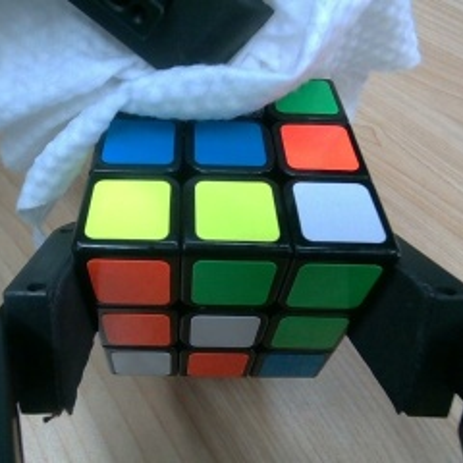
> Would a left-to-right scan of this photo reach the wipe seen at x=39, y=78 before the scrambled puzzle cube seen at x=236, y=251?
yes
> In the camera's view, should the gripper head left or right to get from the scrambled puzzle cube seen at x=236, y=251 to the wipe seen at x=39, y=78?
left
> If a gradient fades the image to black at its top edge, which of the wipe seen at x=39, y=78 or the scrambled puzzle cube seen at x=236, y=251 would be dimmed more?
the wipe
